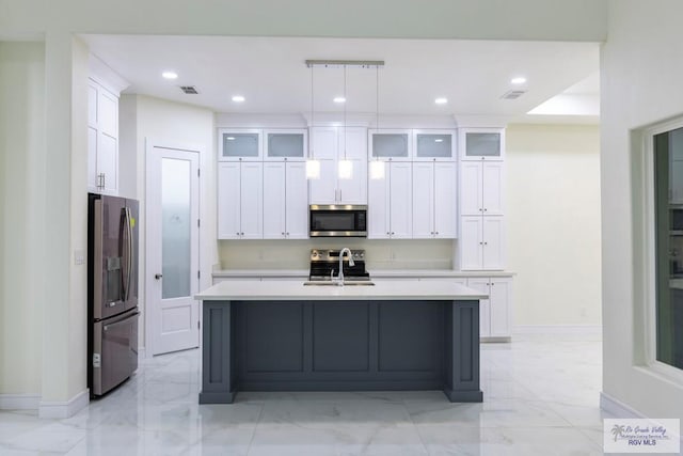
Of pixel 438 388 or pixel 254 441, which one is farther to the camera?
pixel 438 388

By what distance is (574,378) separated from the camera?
4.51 meters

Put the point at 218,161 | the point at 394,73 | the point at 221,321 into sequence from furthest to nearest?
the point at 218,161, the point at 394,73, the point at 221,321

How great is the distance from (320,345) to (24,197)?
8.63 feet

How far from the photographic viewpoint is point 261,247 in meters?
6.43

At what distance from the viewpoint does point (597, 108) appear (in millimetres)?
6051

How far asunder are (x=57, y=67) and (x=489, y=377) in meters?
4.52

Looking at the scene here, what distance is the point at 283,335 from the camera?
13.4 feet

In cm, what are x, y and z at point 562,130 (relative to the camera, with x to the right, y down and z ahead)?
(307, -135, 658)

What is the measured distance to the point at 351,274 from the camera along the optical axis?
20.0 ft

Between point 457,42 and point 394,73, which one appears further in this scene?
point 394,73

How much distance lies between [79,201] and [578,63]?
4.36 m

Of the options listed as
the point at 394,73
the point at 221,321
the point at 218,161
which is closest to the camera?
the point at 221,321

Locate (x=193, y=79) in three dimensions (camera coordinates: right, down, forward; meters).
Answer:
(-1.46, -1.47, 4.70)

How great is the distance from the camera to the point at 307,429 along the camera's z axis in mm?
3270

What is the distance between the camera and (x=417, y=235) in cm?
619

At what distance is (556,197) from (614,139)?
3.11 metres

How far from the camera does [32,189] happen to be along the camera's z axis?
3.69m

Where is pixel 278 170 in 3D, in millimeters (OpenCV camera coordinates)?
(-818, -742, 6121)

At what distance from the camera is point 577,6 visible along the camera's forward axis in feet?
12.3

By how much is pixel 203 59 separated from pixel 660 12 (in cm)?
344

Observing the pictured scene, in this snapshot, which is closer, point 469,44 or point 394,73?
point 469,44

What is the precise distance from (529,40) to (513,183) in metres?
3.07
